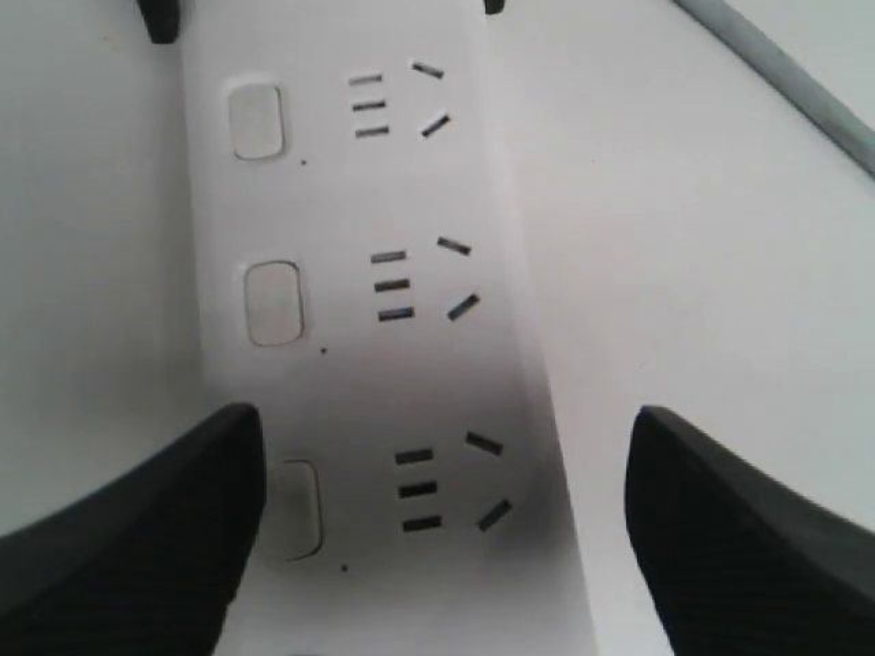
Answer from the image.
How far across, left or right, is the power strip located at (x=365, y=308) from the jaws in centimeters? left: 1.6cm
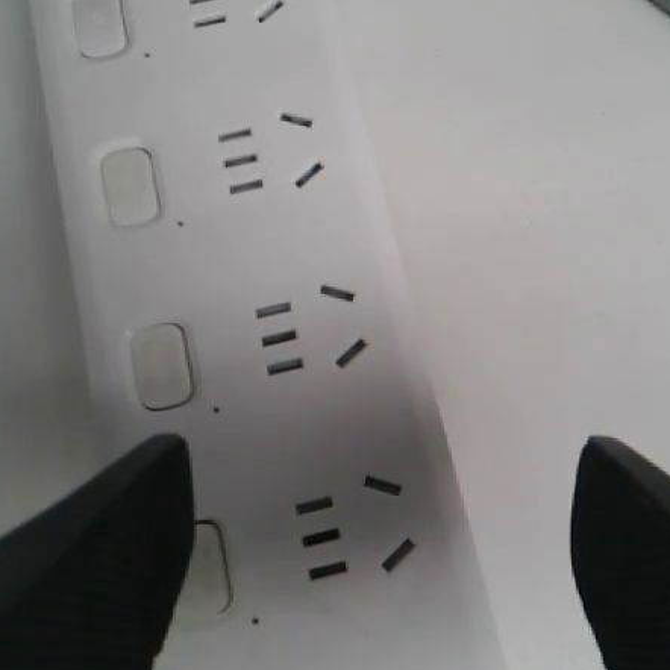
How far across, left or right, is the power strip located at (x=238, y=267) from the jaws in centimeters? left: 3.1cm
